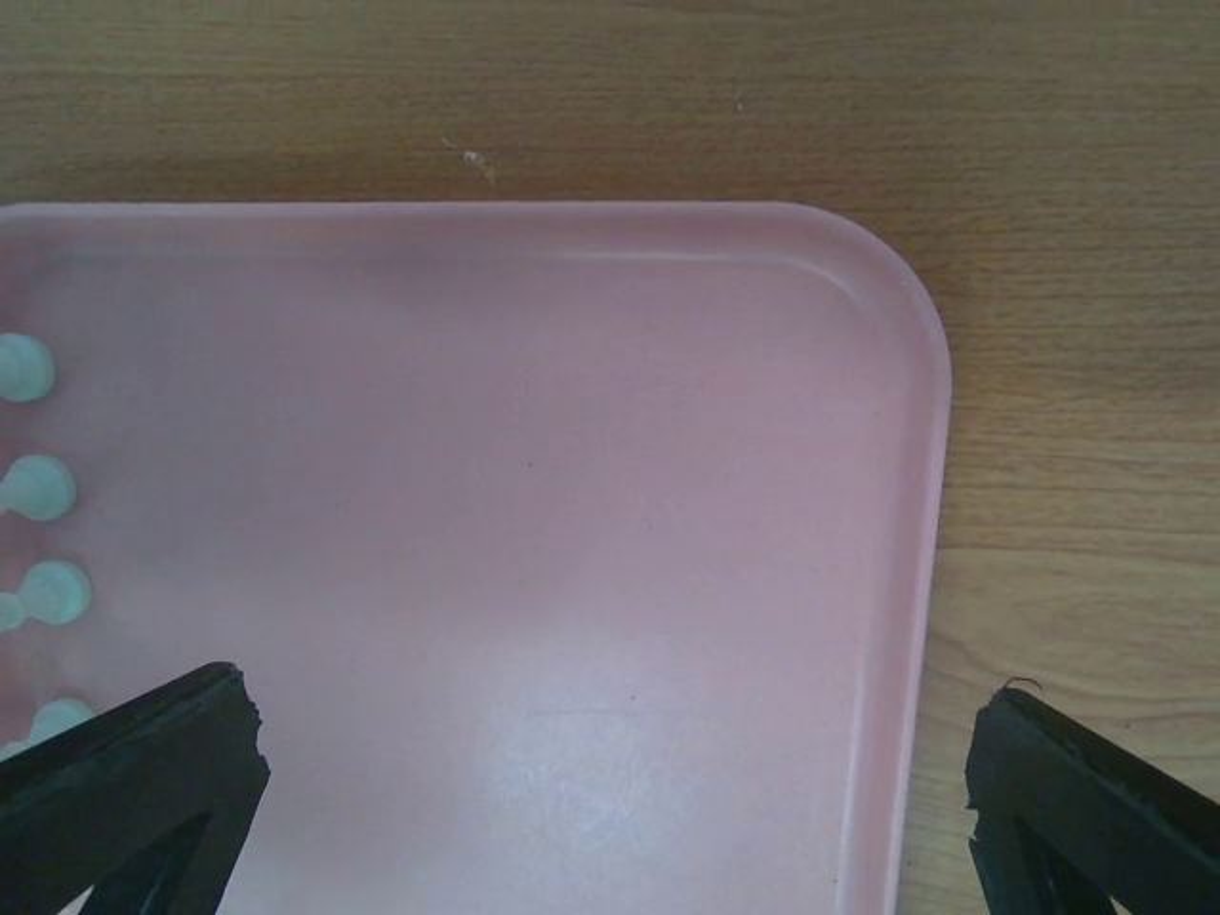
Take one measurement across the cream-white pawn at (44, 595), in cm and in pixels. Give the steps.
True span ≈ 1.5 cm
Opposite edges: (40, 564), (48, 622)
Apparent span = √((48 − 40)² + (622 − 564)²) = 59 px
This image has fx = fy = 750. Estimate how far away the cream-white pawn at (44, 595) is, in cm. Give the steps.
Distance = focal length × true span ÷ apparent span = 750 × 1.5 ÷ 59 = 19.1 cm
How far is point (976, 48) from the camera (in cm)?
13.7
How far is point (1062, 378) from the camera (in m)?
0.14
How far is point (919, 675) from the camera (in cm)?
14.8
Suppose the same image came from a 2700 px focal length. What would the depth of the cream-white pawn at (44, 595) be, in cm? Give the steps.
Distance = focal length × true span ÷ apparent span = 2700 × 1.5 ÷ 59 = 68.6 cm
